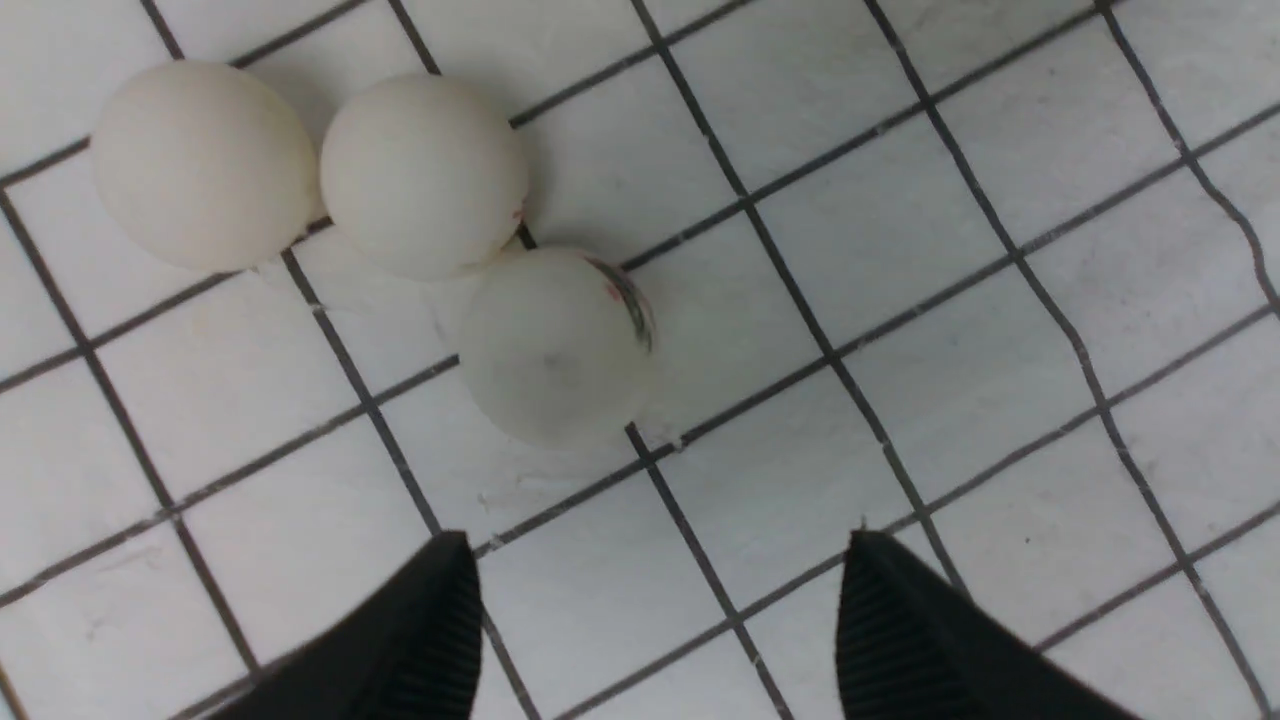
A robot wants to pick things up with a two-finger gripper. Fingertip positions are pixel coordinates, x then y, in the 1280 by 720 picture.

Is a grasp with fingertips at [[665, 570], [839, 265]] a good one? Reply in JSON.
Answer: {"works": false, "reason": "misses"}

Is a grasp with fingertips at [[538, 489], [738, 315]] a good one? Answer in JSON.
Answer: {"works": false, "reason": "slips"}

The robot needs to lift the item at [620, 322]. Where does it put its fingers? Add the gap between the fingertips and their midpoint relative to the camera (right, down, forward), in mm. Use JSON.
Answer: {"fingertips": [[371, 319], [571, 136]], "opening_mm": 60, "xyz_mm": [-38, -32, 199]}

